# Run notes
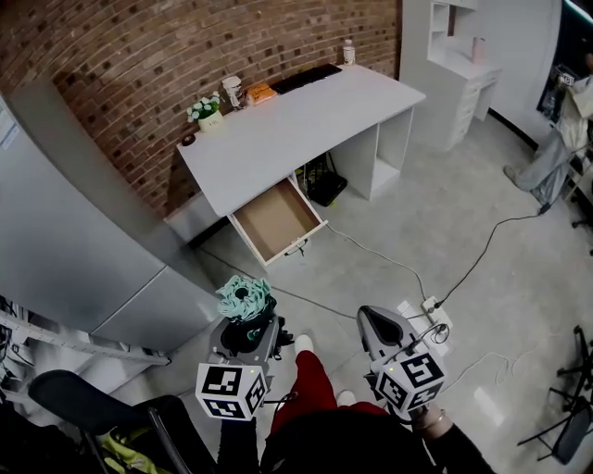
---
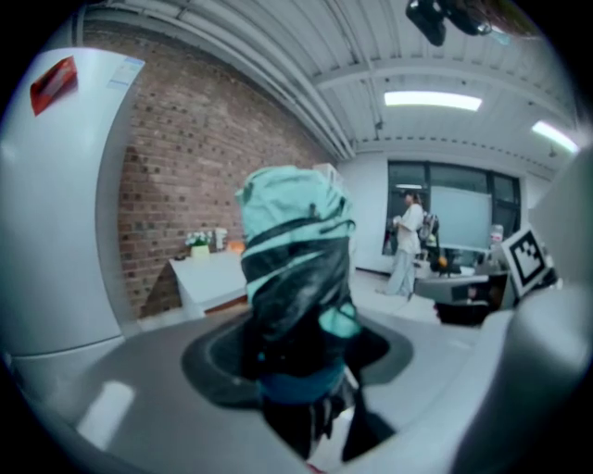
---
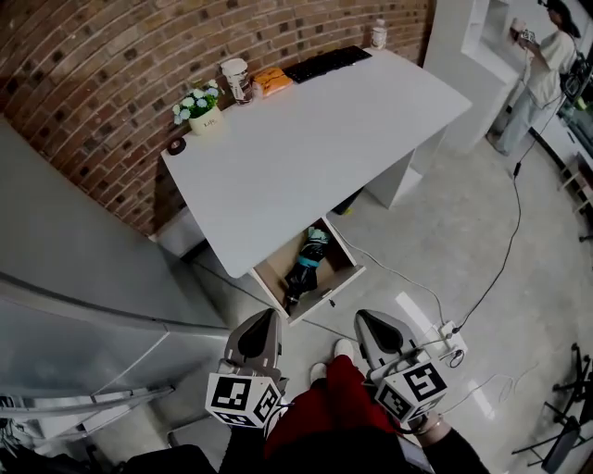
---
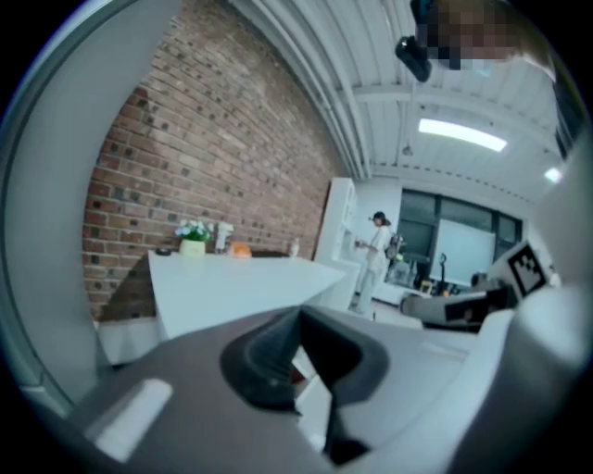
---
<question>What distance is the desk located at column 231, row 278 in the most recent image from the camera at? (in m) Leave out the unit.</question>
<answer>0.50</answer>
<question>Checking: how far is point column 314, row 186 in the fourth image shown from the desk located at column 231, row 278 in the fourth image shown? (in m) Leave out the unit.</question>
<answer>1.46</answer>
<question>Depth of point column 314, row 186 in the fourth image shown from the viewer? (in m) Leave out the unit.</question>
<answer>1.64</answer>
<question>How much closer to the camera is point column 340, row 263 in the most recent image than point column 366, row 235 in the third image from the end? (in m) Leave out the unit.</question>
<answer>1.01</answer>
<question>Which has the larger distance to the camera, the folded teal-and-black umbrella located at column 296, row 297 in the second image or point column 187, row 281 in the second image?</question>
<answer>point column 187, row 281 in the second image</answer>
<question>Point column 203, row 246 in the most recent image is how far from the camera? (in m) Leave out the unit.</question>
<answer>0.64</answer>
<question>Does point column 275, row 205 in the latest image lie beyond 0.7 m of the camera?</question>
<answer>Yes.</answer>
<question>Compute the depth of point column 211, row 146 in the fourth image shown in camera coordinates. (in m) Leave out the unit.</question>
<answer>0.61</answer>
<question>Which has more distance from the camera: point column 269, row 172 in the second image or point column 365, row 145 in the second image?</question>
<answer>point column 365, row 145 in the second image</answer>
